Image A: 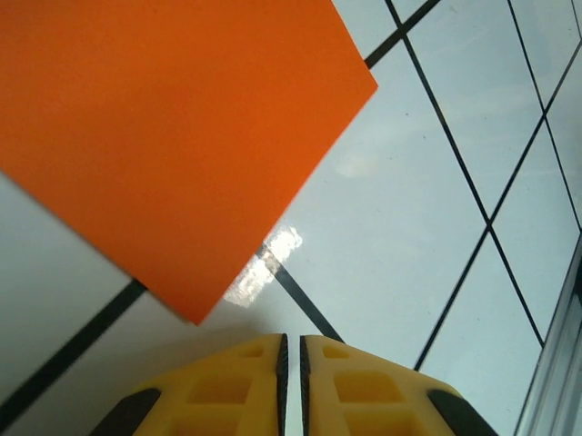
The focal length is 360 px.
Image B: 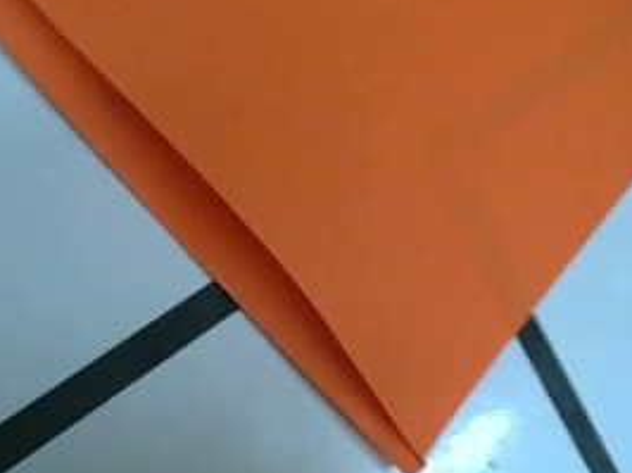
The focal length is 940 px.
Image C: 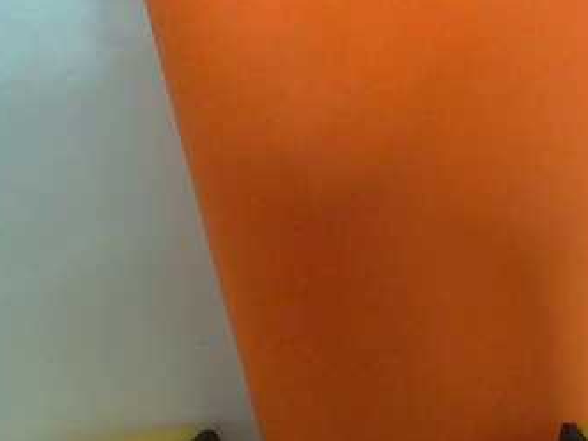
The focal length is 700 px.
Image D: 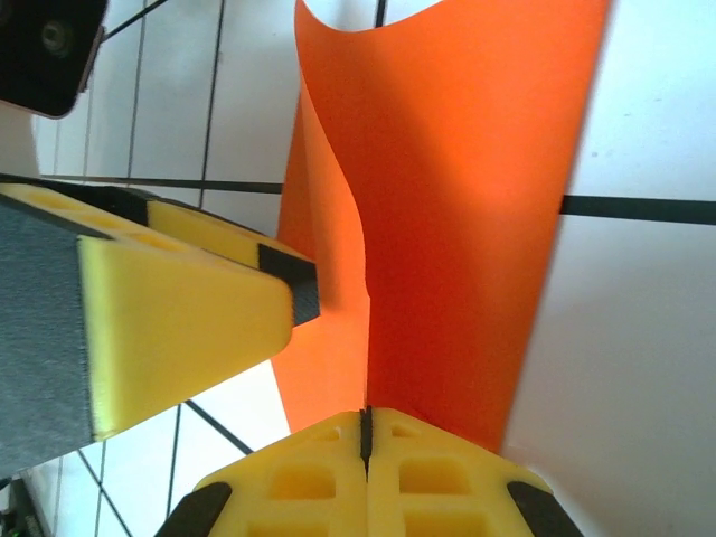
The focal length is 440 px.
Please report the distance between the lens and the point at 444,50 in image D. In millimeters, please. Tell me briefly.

110 millimetres, roughly.

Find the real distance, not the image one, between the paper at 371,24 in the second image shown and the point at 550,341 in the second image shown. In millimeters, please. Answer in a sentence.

That's roughly 44 millimetres.

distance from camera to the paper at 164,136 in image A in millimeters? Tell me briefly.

About 81 millimetres.

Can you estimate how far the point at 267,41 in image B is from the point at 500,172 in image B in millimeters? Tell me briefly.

About 32 millimetres apart.

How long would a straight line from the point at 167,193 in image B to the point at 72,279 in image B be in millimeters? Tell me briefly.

Roughly 12 millimetres.

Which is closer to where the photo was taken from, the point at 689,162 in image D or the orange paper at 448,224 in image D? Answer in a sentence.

The point at 689,162 in image D is closer.

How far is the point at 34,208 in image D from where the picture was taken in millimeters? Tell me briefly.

Estimated at 77 millimetres.

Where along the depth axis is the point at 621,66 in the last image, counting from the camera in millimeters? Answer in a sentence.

I'd say 84 millimetres.

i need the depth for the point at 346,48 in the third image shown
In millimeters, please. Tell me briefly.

Maybe 84 millimetres.

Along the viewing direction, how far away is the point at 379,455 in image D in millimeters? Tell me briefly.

71 millimetres from the camera.

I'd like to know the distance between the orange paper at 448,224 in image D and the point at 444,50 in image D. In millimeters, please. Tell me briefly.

roughly 43 millimetres

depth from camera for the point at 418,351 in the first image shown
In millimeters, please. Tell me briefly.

Close to 140 millimetres.

